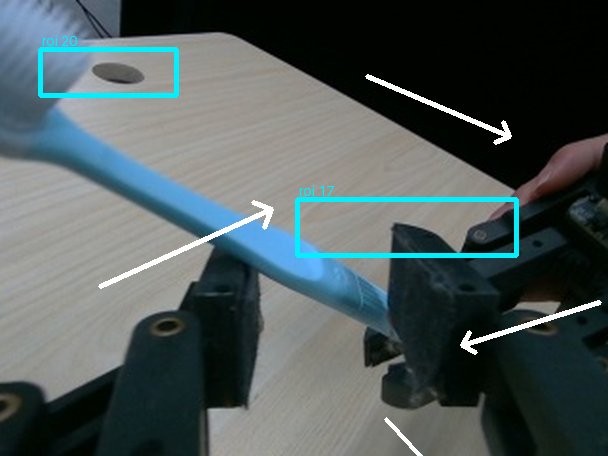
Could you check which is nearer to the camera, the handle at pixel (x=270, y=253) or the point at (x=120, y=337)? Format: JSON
{"answer": "handle at pixel (x=270, y=253)"}
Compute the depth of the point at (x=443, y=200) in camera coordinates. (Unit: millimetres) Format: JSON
{"answer_mm": 412}
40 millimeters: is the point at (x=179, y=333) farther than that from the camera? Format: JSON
{"answer": true}
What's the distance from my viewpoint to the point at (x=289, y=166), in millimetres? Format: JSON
{"answer_mm": 372}
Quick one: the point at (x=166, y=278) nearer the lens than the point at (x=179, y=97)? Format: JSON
{"answer": true}
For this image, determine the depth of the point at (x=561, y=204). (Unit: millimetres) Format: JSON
{"answer_mm": 169}
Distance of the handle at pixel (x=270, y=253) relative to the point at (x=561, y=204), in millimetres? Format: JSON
{"answer_mm": 141}
